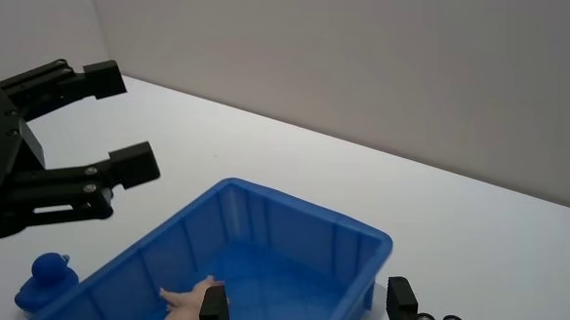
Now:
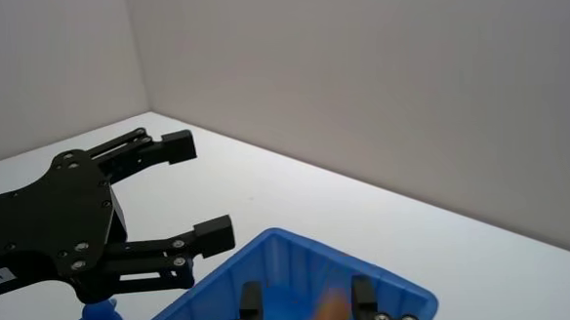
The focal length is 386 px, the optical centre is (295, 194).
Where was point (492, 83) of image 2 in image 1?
[456, 23]
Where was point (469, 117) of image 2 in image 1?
[434, 62]
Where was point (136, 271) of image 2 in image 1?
[46, 201]
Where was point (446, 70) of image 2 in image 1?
[410, 12]
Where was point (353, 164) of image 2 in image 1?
[321, 118]
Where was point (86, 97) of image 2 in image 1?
[41, 56]
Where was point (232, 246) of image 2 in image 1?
[157, 176]
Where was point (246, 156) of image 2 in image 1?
[212, 114]
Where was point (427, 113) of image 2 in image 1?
[392, 60]
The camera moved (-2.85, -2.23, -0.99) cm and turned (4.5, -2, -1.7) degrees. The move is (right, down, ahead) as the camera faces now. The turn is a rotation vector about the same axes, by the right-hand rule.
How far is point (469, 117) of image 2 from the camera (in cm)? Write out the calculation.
Match in image 1: (434, 62)
Lens distortion: small
With the camera's turn undone = (434, 62) rotated by (-4.5, 2, 1.7) degrees = (449, 98)
Parallax in x = 449 - 469 = -20 px
Pixels from centre = 449 - 295 = 154 px
Depth = (focal length × move right - pixels from centre × move ahead) / parallax = (386 × (-2.85) - 154 × (-0.99)) / (-20) = (-1100.1 - (-152.46)) / (-20) = -947.64 / (-20) = 47.4 cm
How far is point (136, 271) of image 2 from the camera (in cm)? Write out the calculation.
Match in image 1: (46, 201)
Lens distortion: small
With the camera's turn undone = (46, 201) rotated by (-4.5, 2, 1.7) degrees = (63, 224)
Parallax in x = 63 - 136 = -73 px
Pixels from centre = 63 - 295 = -232 px
Depth = (focal length × move right - pixels from centre × move ahead) / parallax = (386 × (-2.85) - (-232) × (-0.99)) / (-73) = (-1100.1 - 229.68) / (-73) = -1329.78 / (-73) = 18.2 cm
